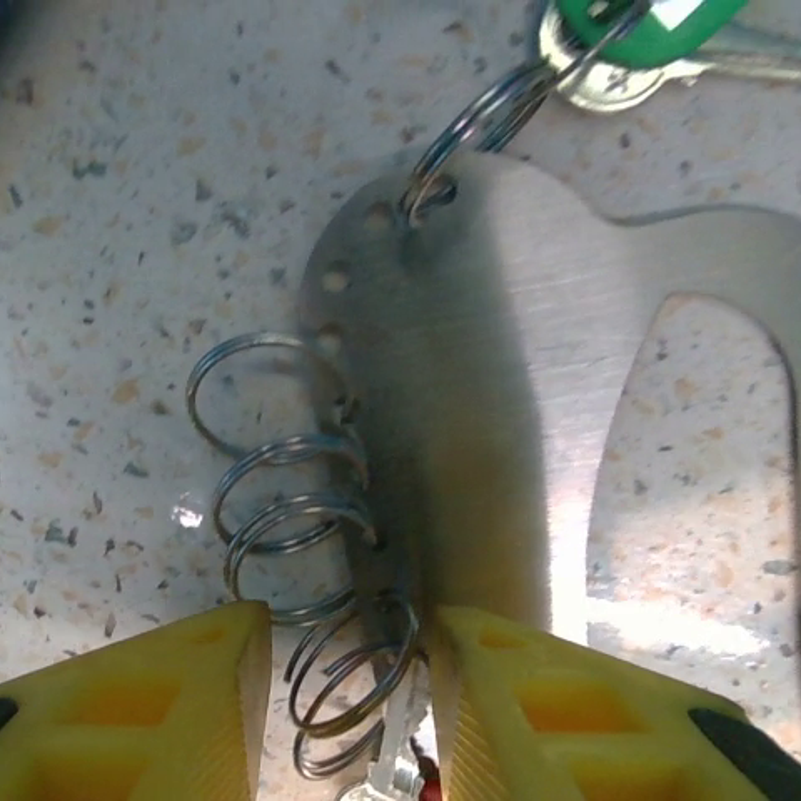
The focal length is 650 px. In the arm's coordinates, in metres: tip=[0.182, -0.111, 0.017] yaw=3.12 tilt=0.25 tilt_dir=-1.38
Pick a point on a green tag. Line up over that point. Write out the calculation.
Green tag: at (676, 25)
Going straight down, the gripper lands at: (352, 602)
Gap right in the image ≈ 0.039 m
Gap up in the image ≈ 0.081 m
Image right, in the arm's axes = (cos(yaw), sin(yaw)) = (cos(3.12), sin(3.12)) = (-1.000, 0.022)
Image up, in the arm's axes = (-sin(yaw), cos(yaw)) = (-0.022, -1.000)
Move = gap right × image right + gap up × image up = 0.039 × (-1.000, 0.022) + 0.081 × (-0.022, -1.000) = (-0.041, -0.080) m
Target = tip + move = (0.182, -0.111) + (-0.041, -0.080) = (0.141, -0.191) m
Length of the move = √((-0.041)² + (-0.080)²) = 0.090 m
Already lined up (within 0.02 m)? 0.090 ≥ 0.02, so no
